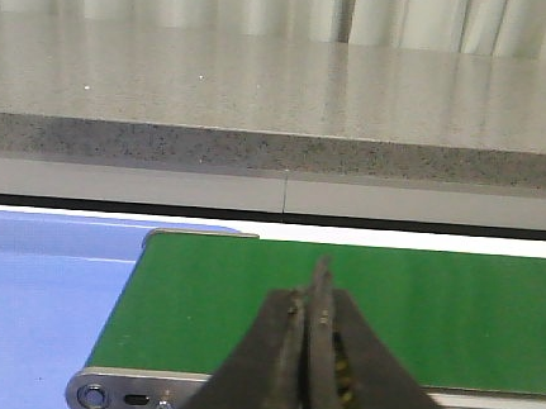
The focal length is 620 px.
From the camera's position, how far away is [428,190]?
62.0 centimetres

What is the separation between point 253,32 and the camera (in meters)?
1.17

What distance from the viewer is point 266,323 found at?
4.03 inches

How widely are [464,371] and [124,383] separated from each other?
0.559 ft

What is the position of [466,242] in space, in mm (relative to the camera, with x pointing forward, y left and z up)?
(617, -195, -38)

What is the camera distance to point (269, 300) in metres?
0.11

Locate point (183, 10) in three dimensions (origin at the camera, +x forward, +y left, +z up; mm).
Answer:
(1160, 167, 360)

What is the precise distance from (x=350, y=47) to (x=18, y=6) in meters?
0.62

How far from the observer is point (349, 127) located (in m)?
0.62

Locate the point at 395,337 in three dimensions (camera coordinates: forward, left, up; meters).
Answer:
(0.346, -0.069, -0.074)

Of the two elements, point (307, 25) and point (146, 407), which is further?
point (307, 25)

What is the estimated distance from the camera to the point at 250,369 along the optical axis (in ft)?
0.28

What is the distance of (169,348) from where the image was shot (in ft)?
1.06

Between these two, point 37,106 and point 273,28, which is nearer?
point 37,106

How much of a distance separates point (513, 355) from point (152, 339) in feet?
0.64

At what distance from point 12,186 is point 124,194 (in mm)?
109

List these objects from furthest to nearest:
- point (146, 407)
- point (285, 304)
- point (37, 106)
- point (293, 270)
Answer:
point (37, 106)
point (293, 270)
point (146, 407)
point (285, 304)

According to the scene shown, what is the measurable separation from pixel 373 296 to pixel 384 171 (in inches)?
9.54

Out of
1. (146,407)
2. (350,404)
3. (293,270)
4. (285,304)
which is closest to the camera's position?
(350,404)

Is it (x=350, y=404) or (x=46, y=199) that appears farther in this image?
(x=46, y=199)

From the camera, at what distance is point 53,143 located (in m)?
0.60

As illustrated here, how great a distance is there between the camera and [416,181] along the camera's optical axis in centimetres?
60.9

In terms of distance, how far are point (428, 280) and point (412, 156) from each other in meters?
0.22
